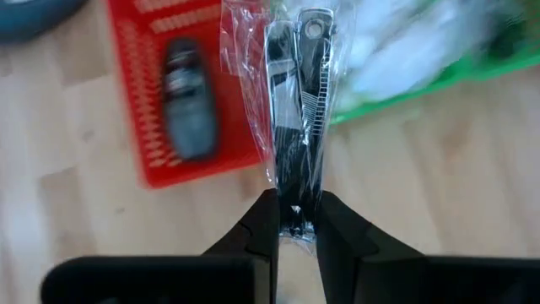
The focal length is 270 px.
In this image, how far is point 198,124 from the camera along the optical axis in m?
0.20

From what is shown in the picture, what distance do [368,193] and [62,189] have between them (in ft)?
0.90

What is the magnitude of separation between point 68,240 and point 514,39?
1.403ft

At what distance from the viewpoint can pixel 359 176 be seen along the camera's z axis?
0.24m

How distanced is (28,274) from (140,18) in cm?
24.1

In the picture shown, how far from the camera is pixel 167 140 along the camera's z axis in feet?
0.69

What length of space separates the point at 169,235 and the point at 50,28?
221 millimetres

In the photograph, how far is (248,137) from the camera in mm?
244

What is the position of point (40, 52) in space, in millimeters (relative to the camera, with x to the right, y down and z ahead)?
(-217, -94, 255)

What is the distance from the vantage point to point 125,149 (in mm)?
246

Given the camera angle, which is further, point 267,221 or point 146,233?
point 146,233

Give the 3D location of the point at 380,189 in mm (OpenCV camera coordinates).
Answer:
(97, 32, 241)

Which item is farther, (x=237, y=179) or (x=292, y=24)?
(x=237, y=179)

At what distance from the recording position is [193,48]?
230 millimetres

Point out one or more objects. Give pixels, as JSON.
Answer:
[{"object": "clear-wrapped nail clipper", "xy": [295, 127]}]

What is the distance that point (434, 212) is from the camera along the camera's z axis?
0.782 ft

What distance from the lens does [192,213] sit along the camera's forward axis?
241mm

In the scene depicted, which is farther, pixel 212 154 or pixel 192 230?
pixel 192 230
